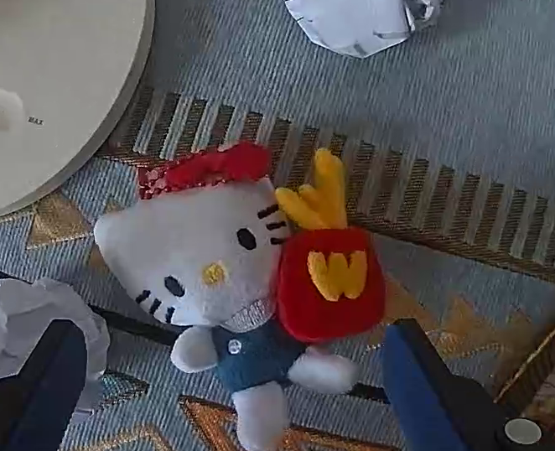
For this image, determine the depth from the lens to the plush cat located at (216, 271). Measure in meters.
0.157

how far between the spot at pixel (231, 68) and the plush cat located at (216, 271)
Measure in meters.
0.073

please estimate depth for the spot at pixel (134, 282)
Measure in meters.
0.157

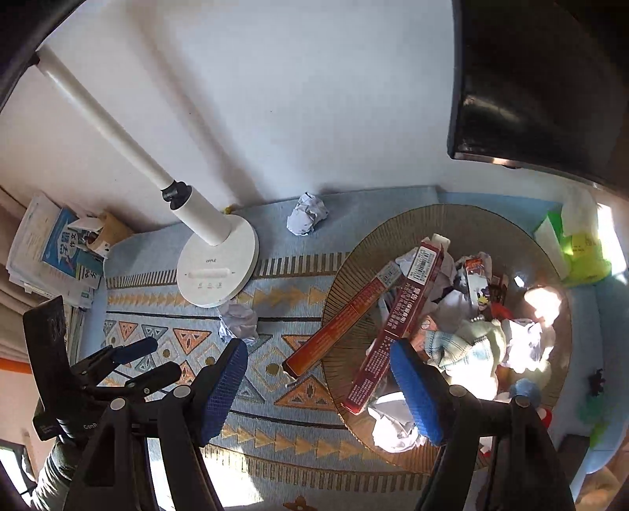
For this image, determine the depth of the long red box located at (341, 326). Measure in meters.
0.194

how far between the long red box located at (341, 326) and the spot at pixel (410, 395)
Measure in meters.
0.116

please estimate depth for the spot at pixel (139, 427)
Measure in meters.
0.052

